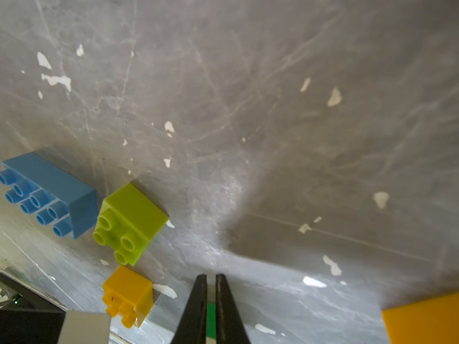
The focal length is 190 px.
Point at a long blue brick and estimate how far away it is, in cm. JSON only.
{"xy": [52, 192], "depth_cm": 12.6}
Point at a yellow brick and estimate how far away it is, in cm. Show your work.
Position in the image: (128, 295)
Edge pixels: (105, 281), (149, 312)
Span in the image = √((149 − 105)² + (312 − 281)²) = 54 px
Actual span ≈ 4.4 cm
Depth = focal length × actual span ÷ span in the image = 190 × 4.4 ÷ 54 = 15.5 cm
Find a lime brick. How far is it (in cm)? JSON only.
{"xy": [130, 222], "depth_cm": 10.4}
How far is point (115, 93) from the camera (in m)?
0.10
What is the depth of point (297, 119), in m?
0.07
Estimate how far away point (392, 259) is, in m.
0.08
